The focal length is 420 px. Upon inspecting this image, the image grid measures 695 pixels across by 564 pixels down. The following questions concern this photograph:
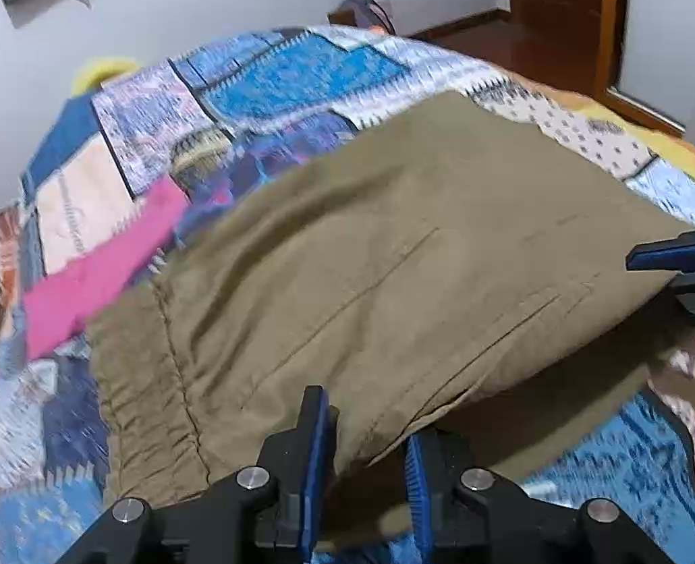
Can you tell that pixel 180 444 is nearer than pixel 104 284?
Yes

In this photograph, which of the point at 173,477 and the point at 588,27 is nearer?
the point at 173,477

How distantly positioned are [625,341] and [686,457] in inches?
2.40

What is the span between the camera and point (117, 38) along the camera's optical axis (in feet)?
3.702

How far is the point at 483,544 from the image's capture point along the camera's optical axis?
0.200 ft

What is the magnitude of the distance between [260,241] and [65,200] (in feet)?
1.676

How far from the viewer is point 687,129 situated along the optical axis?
784mm

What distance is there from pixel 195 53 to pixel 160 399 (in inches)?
29.93

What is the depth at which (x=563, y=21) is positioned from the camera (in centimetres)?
168.2

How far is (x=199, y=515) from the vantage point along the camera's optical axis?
6.5 centimetres

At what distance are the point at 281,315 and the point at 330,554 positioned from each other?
0.111m

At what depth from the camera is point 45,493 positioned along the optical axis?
0.240 metres

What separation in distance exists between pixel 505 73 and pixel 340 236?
399mm

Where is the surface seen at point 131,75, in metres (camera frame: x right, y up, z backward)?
(-0.430, 0.412, -0.670)

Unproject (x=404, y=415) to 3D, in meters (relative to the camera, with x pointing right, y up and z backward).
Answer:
(0.016, -0.038, -0.114)

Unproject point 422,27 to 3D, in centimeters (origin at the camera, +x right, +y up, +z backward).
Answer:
(37.3, 133.1, -184.8)

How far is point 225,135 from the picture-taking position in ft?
1.547

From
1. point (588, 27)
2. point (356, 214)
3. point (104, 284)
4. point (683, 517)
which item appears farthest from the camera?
point (588, 27)

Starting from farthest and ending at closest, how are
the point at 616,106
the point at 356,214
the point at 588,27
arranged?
the point at 588,27 → the point at 616,106 → the point at 356,214

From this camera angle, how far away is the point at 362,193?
11.25 inches

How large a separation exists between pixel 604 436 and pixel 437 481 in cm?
9.8

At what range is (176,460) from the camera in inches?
5.95

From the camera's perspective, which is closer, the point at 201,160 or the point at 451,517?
the point at 451,517
